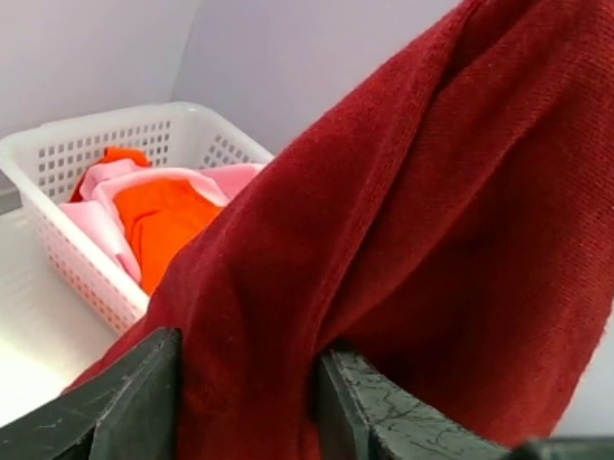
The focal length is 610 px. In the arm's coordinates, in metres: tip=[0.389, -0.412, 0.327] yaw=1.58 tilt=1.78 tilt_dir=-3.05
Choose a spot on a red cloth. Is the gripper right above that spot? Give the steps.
Red cloth: pixel (442, 227)
Going straight down, the gripper lands at: (244, 337)
Error right in the image ≈ 0.021 m
Error up in the image ≈ -0.015 m, after correcting for the viewing angle (in raw pixels, the point is above the landing spot)
Image right, in the arm's axes = (cos(yaw), sin(yaw)) = (cos(1.58), sin(1.58)) = (-0.009, 1.000)
Image up, in the arm's axes = (-sin(yaw), cos(yaw)) = (-1.000, -0.009)
Move = error right × image right + error up × image up = 0.021 × (-0.009, 1.000) + (-0.015) × (-1.000, -0.009) = (0.015, 0.021) m
Goal = tip + move = (0.389, -0.412) + (0.015, 0.021) = (0.404, -0.391) m
Distance to move = √(0.015² + 0.021²) = 0.026 m
Lined up (within 0.02 m)? 0.026 ≥ 0.02, so no
